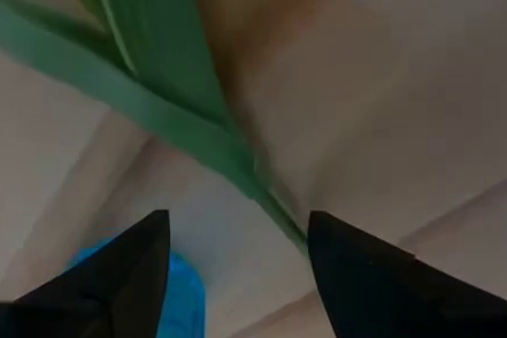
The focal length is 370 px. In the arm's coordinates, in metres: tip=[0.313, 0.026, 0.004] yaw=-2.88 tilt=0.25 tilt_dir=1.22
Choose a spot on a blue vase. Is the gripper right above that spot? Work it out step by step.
Blue vase: pixel (182, 298)
Where the gripper would land: (246, 202)
Gap right in the image ~ -0.020 m
Gap up in the image ~ -0.033 m
Image right, in the arm's axes = (cos(yaw), sin(yaw)) = (cos(-2.88), sin(-2.88)) = (-0.966, -0.259)
Image up, in the arm's axes = (-sin(yaw), cos(yaw)) = (0.259, -0.966)
Move = gap right * image right + gap up * image up = -0.020 * (-0.966, -0.259) + (-0.033) * (0.259, -0.966) = (0.011, 0.037) m
Target = tip + move = (0.313, 0.026) + (0.011, 0.037) = (0.324, 0.063) m
Length of the move = sqrt(0.011**2 + 0.037**2) = 0.039 m
Lined up (within 0.02 m)? 0.039 >= 0.02, so no
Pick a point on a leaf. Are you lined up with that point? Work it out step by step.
Leaf: pixel (183, 115)
Where the gripper would land: (246, 202)
Gap right in the image ~ -0.019 m
Gap up in the image ~ 0.031 m
Image right, in the arm's axes = (cos(yaw), sin(yaw)) = (cos(-2.88), sin(-2.88)) = (-0.966, -0.259)
Image up, in the arm's axes = (-sin(yaw), cos(yaw)) = (0.259, -0.966)
Move = gap right * image right + gap up * image up = -0.019 * (-0.966, -0.259) + 0.031 * (0.259, -0.966) = (0.026, -0.025) m
Target = tip + move = (0.313, 0.026) + (0.026, -0.025) = (0.339, 0.001) m
Length of the move = sqrt(0.026**2 + (-0.025)**2) = 0.036 m
Lined up (within 0.02 m)? 0.036 >= 0.02, so no
